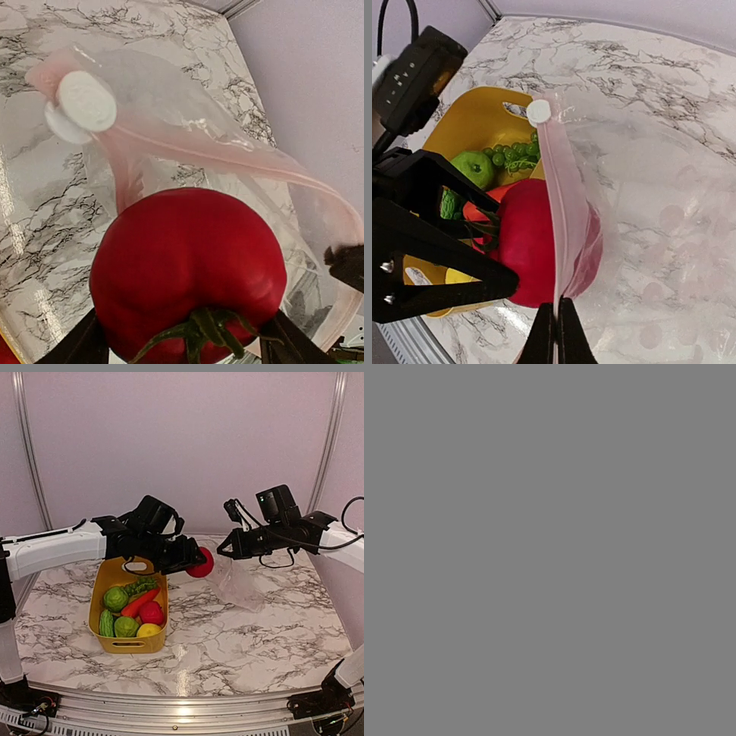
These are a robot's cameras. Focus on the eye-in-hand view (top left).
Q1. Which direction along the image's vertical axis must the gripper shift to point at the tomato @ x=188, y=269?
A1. Up

